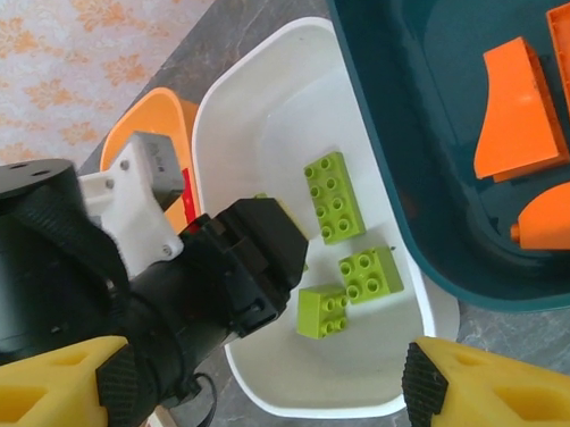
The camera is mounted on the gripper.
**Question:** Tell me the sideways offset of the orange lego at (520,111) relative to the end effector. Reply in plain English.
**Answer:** About 5.0 inches to the right, I think.

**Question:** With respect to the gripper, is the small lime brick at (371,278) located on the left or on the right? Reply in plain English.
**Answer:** Right, judging by the image.

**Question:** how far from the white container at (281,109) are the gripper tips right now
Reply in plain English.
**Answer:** That's about 11.9 inches.

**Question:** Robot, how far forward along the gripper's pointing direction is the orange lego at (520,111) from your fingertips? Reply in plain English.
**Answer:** 5.8 inches forward.

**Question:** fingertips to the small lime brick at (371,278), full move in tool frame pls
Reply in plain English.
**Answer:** Move 2.7 inches to the right, 4.1 inches down and 6.5 inches forward.

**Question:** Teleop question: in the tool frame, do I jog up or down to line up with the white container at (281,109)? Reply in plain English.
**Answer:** In the gripper's frame, pointing straight at the white container at (281,109) requires the gripper to move down.

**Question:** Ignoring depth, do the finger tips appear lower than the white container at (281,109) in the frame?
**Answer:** Yes.

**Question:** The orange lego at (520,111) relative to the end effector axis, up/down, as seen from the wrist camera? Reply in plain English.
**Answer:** You need 0.4 inches up.

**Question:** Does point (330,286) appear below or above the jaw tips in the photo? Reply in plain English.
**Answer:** Point (330,286) appears above the jaw tips in the photo.

